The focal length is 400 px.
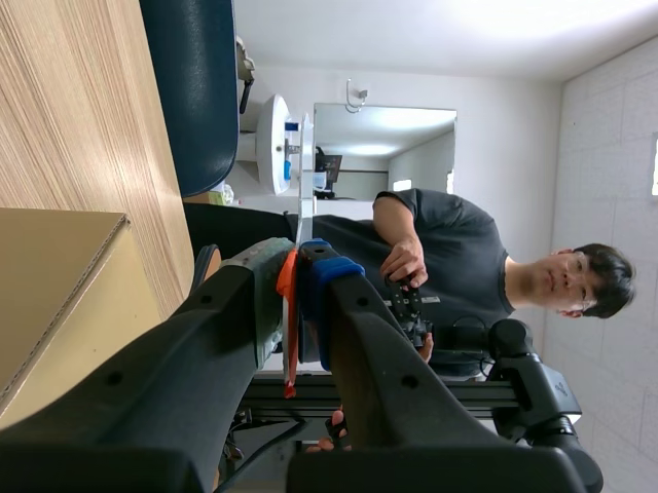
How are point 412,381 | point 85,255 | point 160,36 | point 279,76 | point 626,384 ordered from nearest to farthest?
point 412,381
point 85,255
point 160,36
point 626,384
point 279,76

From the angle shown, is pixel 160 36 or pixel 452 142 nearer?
pixel 160 36

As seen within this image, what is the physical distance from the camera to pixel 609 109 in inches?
86.42

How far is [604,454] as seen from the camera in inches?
86.55

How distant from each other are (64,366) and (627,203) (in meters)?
2.53

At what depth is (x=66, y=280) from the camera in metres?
0.13

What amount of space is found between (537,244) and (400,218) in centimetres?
208.1

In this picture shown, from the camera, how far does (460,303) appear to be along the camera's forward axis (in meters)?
1.06

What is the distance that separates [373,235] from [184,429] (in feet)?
3.06

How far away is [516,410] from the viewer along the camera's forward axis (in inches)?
33.03

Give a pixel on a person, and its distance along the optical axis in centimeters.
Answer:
(464, 268), 105.4 centimeters

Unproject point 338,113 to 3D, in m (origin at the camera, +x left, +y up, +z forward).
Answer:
(-0.022, 0.838, 2.580)

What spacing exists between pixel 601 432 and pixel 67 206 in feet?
9.12

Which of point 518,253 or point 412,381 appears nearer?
point 412,381

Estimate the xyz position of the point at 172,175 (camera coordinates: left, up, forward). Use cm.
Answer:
(20.6, 8.7, 50.6)

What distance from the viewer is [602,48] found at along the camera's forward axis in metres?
2.08

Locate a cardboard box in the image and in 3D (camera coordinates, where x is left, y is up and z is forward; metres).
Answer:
[52,289], at (0.093, -0.015, 0.131)

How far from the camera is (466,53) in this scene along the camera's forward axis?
7.297 feet

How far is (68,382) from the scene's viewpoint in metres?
0.13
